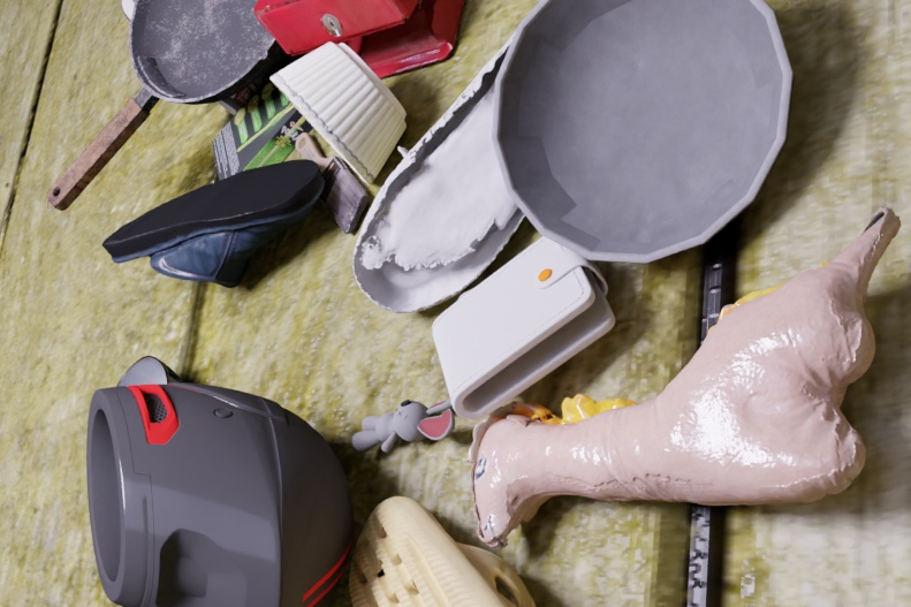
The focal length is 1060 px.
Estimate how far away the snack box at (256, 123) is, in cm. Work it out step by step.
Opposite edges: (284, 95), (218, 180)
Physical size parallel to the image plane ≈ 10.3 cm
Size in the image = √((284 - 218)² + (180 - 95)²) = 108 px
Depth = focal length · physical size / size in the image = 1060 · 10.3 / 108 = 101.1 cm
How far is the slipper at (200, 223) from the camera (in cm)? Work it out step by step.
Opposite edges: (115, 262), (321, 170)
Physical size parallel to the image plane ≈ 20.9 cm
Size in the image = √((321 - 115)² + (262 - 170)²) = 226 px
Depth = focal length · physical size / size in the image = 1060 · 20.9 / 226 = 98.0 cm
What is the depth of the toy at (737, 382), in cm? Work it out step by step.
Opposite edges: (480, 538), (896, 215)
Physical size parallel to the image plane ≈ 29.5 cm
Size in the image = √((896 - 480)² + (538 - 215)²) = 527 px
Depth = focal length · physical size / size in the image = 1060 · 29.5 / 527 = 59.3 cm
